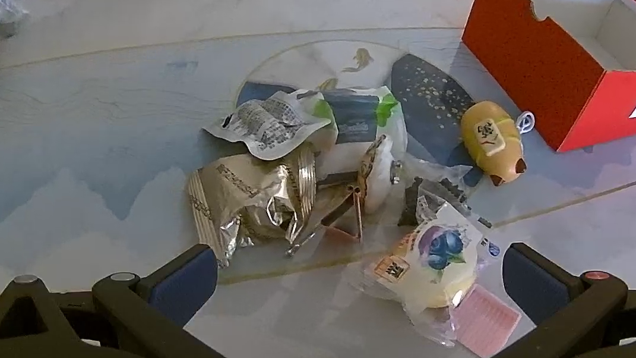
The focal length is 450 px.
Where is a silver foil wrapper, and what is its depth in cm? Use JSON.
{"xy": [244, 200], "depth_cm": 28.3}
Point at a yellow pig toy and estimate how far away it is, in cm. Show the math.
Location: (489, 133)
Endpoints: (475, 104), (512, 179)
Span in the image = sqrt((512 - 475)^2 + (179 - 104)^2) = 84 px
True span: about 7.4 cm
Distance from the camera = focal length * true span / span in the image = 450 * 7.4 / 84 = 39.6 cm
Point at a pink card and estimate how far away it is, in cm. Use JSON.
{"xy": [485, 321], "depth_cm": 28.8}
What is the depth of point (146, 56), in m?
0.436
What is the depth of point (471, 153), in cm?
38.8
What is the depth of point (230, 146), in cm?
37.0
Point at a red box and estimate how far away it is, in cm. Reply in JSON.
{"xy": [578, 50], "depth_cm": 37.8}
